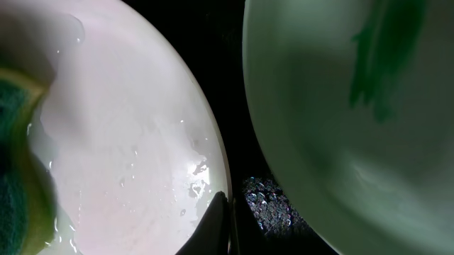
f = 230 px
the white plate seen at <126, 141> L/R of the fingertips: left
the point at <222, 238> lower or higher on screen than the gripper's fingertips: lower
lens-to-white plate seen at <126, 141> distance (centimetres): 12.2
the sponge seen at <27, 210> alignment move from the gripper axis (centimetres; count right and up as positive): [-12.0, -3.2]
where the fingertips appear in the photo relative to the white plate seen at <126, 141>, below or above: below
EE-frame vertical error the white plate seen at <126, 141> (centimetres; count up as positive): 1.3
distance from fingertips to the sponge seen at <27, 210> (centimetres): 12.8
